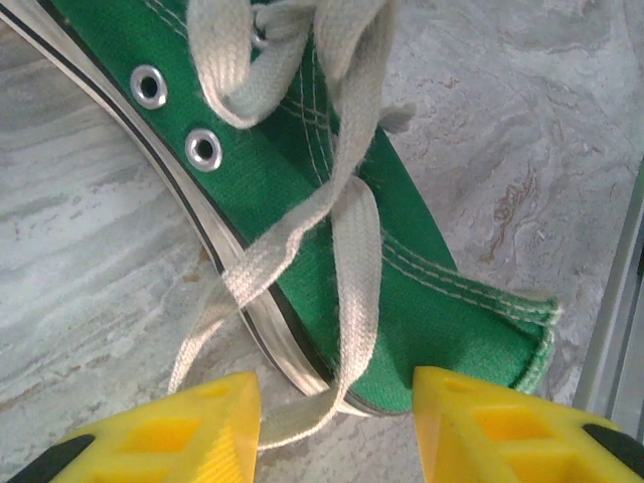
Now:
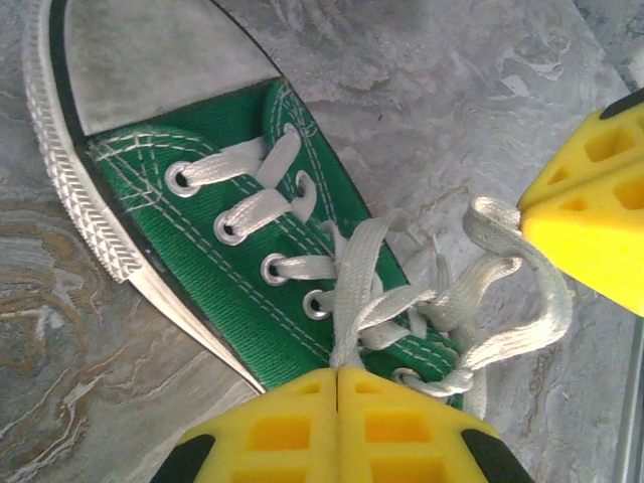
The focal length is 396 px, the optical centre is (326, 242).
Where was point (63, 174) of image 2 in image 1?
out of view
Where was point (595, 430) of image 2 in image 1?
[575, 278]
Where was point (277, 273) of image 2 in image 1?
out of view
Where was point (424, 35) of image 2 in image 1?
out of view
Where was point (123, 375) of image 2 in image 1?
out of view
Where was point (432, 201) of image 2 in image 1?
out of view
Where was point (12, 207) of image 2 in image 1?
out of view
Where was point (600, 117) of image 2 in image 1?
out of view
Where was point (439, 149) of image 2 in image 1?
out of view
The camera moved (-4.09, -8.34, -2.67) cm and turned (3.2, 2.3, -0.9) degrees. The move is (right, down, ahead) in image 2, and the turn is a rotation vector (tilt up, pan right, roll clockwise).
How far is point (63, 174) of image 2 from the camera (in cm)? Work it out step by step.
Match in image 1: out of view, so can't triangulate
Estimated depth ≈ 10.6 cm
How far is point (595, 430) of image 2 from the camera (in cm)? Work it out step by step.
Match in image 1: (575, 278)
Lens distortion: small
With the camera's turn undone = (575, 278) rotated by (-3.2, -2.3, 0.9) degrees = (554, 303)
Disparity in y = 303 - 430 = -127 px
Pixels from centre = 303 - 242 = 61 px
Depth = (focal length * move down - pixels from centre * move ahead) / disparity = (396 * (-8.34) - 61 * (-2.67)) / (-127) = (-3302.64 - (-162.87)) / (-127) = -3139.77 / (-127) = 24.7 cm
